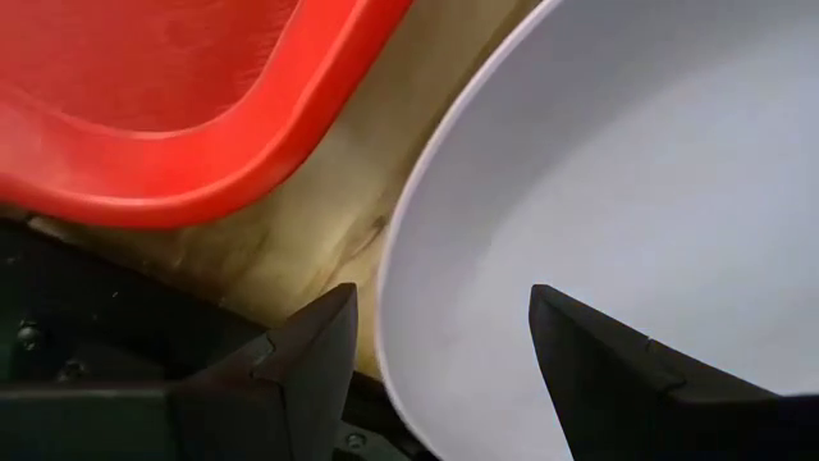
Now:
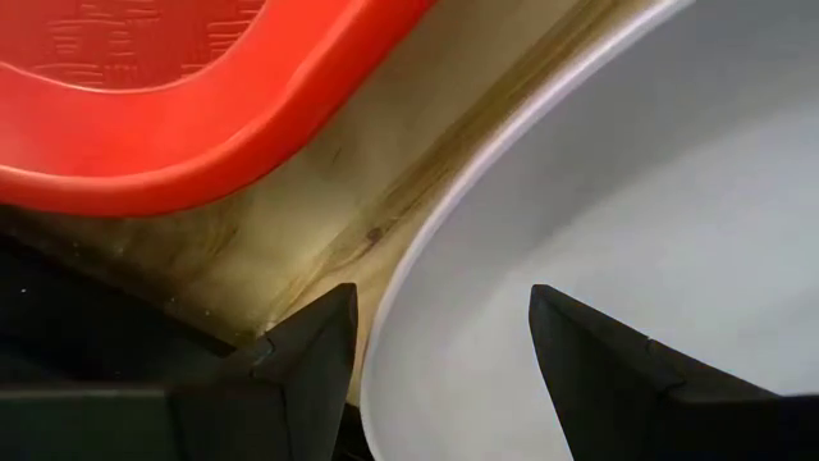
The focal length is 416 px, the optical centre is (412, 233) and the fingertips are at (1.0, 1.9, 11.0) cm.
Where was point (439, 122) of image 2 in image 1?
[418, 119]
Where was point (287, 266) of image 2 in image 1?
[311, 259]
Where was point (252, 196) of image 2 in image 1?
[279, 198]
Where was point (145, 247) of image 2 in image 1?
[197, 256]
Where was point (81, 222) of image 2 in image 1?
[149, 240]
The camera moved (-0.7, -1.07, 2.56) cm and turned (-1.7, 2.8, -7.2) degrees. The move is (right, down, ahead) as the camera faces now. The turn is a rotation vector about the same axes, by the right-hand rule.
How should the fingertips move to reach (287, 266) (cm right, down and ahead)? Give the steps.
Same point in image 1: (311, 259)
Lens distortion: small
Corrected for the turn = (311, 259) rotated by (1.7, -2.8, 7.2) degrees = (288, 233)
Shift in y = 233 − 266 = -33 px
Pixels from centre = 233 − 233 = 0 px
Depth = (focal length × move down − pixels from centre × move ahead) ÷ shift = (416 × (-1.07) − 0 × 2.56) ÷ (-33) = (-445.12 − 0) ÷ (-33) = -445.12 ÷ (-33) = 13.5 cm
Right of the camera = (x − centre x) × depth ÷ focal length = (287 − 412) × 13.5 ÷ 416 = -4.1 cm
Down from the camera = (y − centre y) × depth ÷ focal length = (266 − 233) × 13.5 ÷ 416 = 1.1 cm
Offset = (right, down, depth) − fingertips = (-4.1, 1.1, 13.5) − (1.0, 1.9, 11.0) = (-5.1, -0.8, 2.5) cm
Between the fingers? no
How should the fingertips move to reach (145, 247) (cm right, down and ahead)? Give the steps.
Same point in image 1: (197, 256)
Lens distortion: small
Corrected for the turn = (197, 256) rotated by (1.7, -2.8, 7.2) degrees = (170, 215)
Shift in y = 215 − 247 = -32 px
Pixels from centre = 215 − 233 = -18 px
Depth = (focal length × move down − pixels from centre × move ahead) ÷ shift = (416 × (-1.07) − (-18) × 2.56) ÷ (-32) = (-445.12 − (-46.08)) ÷ (-32) = -399.04 ÷ (-32) = 12.5 cm
Right of the camera = (x − centre x) × depth ÷ focal length = (145 − 412) × 12.5 ÷ 416 = -8.0 cm
Down from the camera = (y − centre y) × depth ÷ focal length = (247 − 233) × 12.5 ÷ 416 = 0.4 cm
Offset = (right, down, depth) − fingertips = (-8.0, 0.4, 12.5) − (1.0, 1.9, 11.0) = (-9.0, -1.5, 1.5) cm
Between the fingers? no
